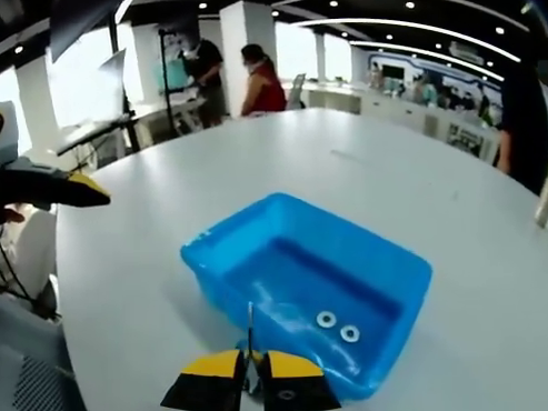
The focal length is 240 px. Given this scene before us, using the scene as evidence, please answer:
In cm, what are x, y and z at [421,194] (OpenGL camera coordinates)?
(26.7, 2.7, -36.5)

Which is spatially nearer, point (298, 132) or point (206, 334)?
point (206, 334)

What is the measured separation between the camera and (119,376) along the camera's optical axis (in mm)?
118

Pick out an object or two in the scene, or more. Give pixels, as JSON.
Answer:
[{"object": "thin metal tweezers", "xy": [249, 330]}]

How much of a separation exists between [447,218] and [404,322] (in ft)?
0.918

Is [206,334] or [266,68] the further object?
[266,68]

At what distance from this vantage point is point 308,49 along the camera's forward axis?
4756mm

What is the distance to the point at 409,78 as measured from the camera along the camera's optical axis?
4.265 m

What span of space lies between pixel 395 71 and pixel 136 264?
576.9 centimetres

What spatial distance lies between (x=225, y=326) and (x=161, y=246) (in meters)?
0.139

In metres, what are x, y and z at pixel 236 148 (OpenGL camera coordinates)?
(-0.091, 0.143, -0.565)

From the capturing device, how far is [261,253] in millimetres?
241

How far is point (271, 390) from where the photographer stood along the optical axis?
0.060 m

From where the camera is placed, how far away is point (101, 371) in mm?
117

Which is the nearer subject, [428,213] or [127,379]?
[127,379]

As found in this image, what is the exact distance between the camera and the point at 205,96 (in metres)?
2.270

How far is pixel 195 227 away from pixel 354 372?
0.244 m

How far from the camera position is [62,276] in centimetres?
20.5
